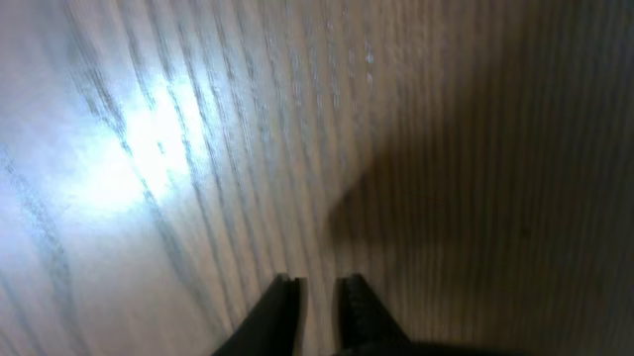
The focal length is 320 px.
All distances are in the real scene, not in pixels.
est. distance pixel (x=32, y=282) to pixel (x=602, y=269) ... 221 millimeters.
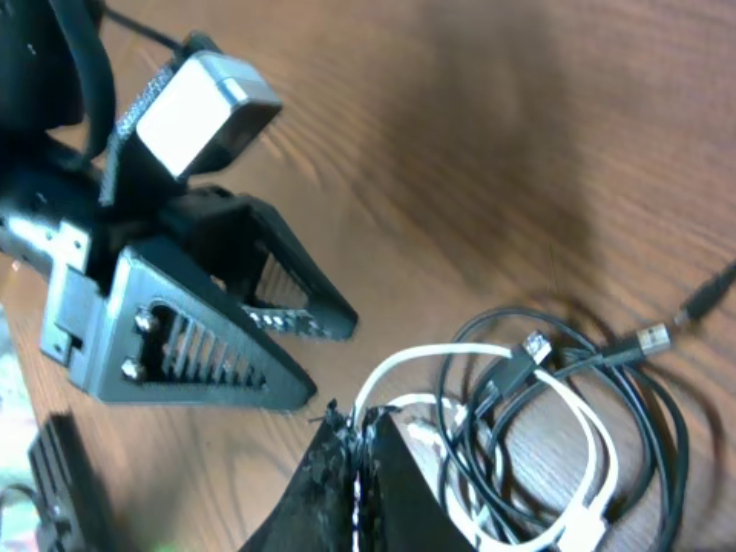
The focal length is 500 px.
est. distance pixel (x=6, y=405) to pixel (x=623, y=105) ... 1099 millimeters.
